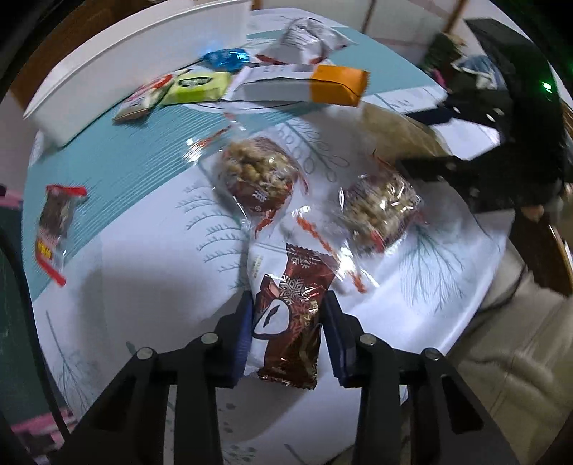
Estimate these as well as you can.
Estimate depth: the point at (338,96). [meters] Number only.

0.141

From the camera's point of view, is the point at (351,420) or the point at (193,138) farther away?

point at (193,138)

how far away is the point at (195,280) from the camera in this shot
[meters] Number only.

0.125

From the camera, how far is the point at (420,217) in meters? Number only.

0.149

Range to the point at (432,353) in meters? Number only.

0.061

So how far away from us is the point at (382,255) in this picture in meters? Number only.

0.136

